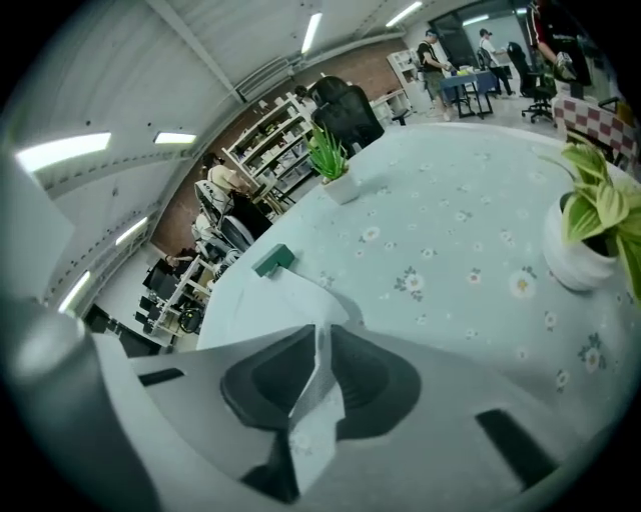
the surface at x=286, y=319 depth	15.6cm
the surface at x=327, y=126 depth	101.1cm
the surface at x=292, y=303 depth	16.2cm
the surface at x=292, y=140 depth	323.1cm
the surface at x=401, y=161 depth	23.1cm
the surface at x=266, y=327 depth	16.5cm
